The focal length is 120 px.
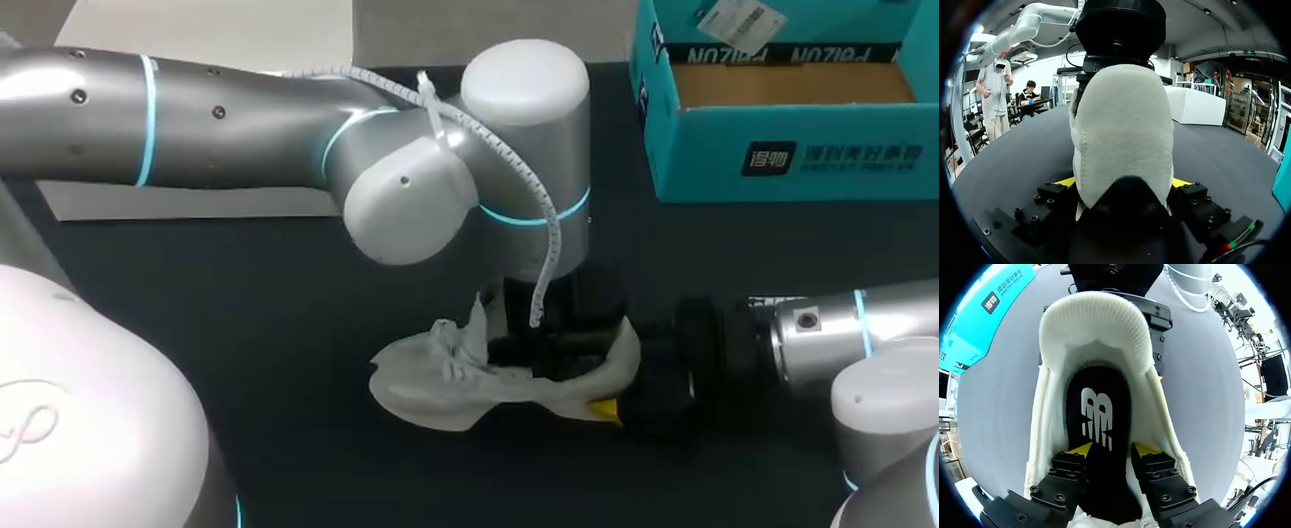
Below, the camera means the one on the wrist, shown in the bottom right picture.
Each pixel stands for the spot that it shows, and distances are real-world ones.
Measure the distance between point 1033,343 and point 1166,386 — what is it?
21.8 centimetres

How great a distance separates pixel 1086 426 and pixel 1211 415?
0.21 metres

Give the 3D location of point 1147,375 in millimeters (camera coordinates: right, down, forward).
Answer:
(20, -14, 67)

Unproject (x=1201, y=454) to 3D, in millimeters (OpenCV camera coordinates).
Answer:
(155, 98, 144)

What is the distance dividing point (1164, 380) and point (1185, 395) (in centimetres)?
4.2

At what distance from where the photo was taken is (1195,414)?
0.15m

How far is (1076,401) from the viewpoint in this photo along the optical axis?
3.99 inches

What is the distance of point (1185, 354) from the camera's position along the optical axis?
159 mm

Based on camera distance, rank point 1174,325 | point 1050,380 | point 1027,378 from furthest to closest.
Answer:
point 1174,325 > point 1027,378 > point 1050,380

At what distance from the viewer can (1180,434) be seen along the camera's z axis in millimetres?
144

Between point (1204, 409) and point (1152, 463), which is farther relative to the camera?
point (1204, 409)

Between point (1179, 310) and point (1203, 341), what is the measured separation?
8.8 centimetres

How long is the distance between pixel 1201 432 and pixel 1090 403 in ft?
0.59

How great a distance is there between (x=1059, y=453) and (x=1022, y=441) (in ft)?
0.36

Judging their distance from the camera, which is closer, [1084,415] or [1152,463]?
[1152,463]

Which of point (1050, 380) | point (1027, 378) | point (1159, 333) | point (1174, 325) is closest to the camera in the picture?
point (1050, 380)

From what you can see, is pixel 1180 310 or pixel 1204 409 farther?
pixel 1180 310

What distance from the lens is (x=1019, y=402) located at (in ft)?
0.43

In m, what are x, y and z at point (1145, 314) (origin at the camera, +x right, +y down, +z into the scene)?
(0.028, -0.077, 0.082)

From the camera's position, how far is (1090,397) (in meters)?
0.10

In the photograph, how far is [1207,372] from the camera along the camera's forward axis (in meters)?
0.16

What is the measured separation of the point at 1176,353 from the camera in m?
0.16

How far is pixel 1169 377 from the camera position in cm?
15.1
